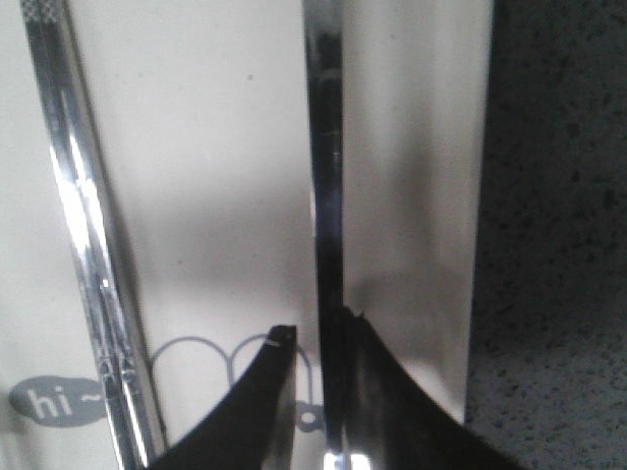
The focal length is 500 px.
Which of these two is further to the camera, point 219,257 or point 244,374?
point 219,257

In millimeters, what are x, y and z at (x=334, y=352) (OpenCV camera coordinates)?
(5, 30, 129)

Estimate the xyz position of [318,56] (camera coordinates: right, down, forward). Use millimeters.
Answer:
(1, -38, 107)

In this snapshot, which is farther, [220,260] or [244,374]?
[220,260]

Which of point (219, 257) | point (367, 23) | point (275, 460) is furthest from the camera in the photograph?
point (219, 257)

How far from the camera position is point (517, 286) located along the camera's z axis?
0.132 m

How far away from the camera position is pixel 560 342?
13.7 cm

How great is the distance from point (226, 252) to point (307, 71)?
51 mm

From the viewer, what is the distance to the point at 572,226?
0.415 ft

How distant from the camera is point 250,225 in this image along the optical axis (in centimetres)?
12.9

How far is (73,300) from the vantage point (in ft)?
0.451

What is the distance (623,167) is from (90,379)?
0.152 m

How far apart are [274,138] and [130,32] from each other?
40 mm

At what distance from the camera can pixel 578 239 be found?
0.128 metres

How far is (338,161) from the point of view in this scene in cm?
11.5

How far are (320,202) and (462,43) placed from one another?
4.8 centimetres

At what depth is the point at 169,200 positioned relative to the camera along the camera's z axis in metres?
0.127

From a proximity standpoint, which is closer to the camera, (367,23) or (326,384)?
(367,23)

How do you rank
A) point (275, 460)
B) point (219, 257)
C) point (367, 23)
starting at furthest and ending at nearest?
1. point (219, 257)
2. point (367, 23)
3. point (275, 460)

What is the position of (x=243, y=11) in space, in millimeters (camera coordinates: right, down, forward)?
(-16, -50, 112)

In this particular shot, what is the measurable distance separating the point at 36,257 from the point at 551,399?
146mm

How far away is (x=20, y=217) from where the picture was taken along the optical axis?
130 millimetres
